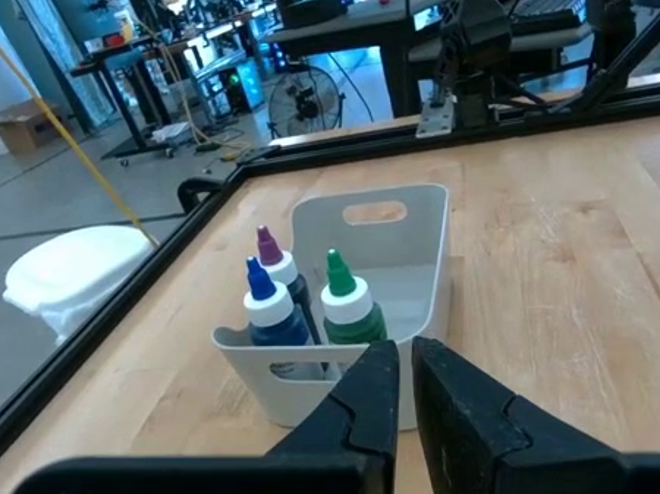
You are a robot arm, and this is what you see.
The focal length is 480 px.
The span of the green-tipped bottle @ (354, 323) along its longest direction is 43 mm.
The breadth of the green-tipped bottle @ (354, 323) is about 28 mm.
The camera depth at the green-tipped bottle @ (354, 323) is 265 mm.
